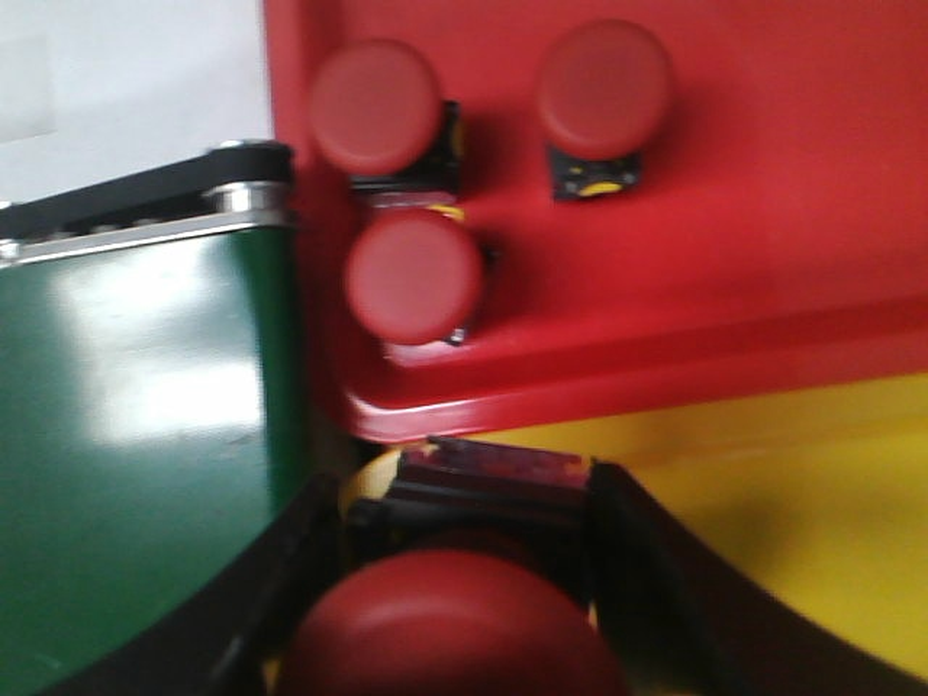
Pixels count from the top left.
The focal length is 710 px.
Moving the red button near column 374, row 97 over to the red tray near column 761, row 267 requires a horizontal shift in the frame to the right.
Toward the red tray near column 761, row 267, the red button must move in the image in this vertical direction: down.
